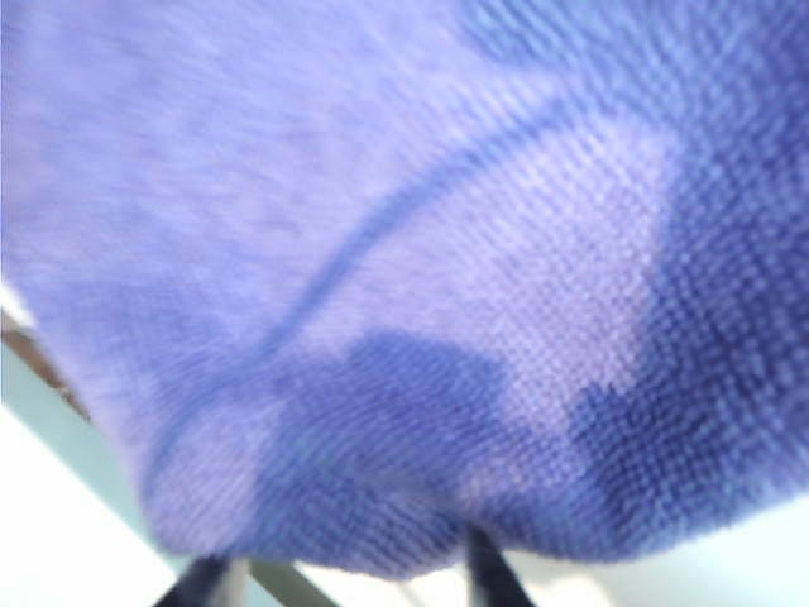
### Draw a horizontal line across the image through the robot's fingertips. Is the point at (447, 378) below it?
No

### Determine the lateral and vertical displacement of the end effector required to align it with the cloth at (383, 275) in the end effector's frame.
0.1 inches to the right, 1.4 inches up

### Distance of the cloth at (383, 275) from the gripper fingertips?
Roughly 1.7 inches

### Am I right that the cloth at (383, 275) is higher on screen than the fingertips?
Yes

